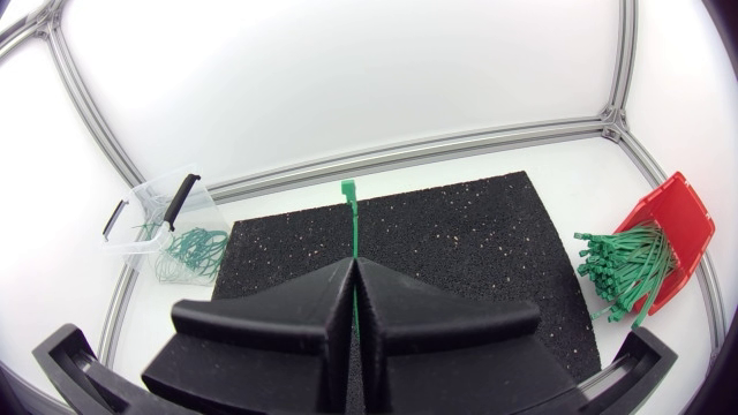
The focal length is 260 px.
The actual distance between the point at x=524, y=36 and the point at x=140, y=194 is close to 90.1 cm.
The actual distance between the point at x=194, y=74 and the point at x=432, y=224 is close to 53.3 cm.
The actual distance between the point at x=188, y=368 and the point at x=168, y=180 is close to 55.4 cm.
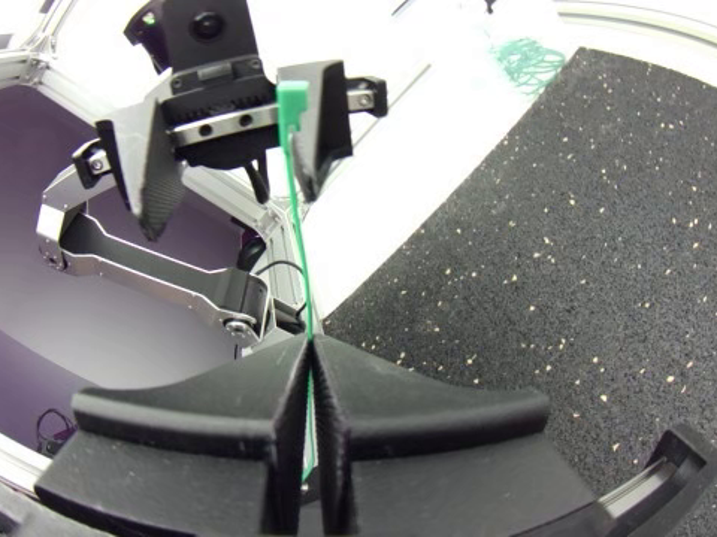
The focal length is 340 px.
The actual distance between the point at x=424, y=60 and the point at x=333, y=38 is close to 20.8 cm.
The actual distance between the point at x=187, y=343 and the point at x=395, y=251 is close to 148.6 cm.
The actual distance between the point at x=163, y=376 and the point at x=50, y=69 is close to 132.3 cm.
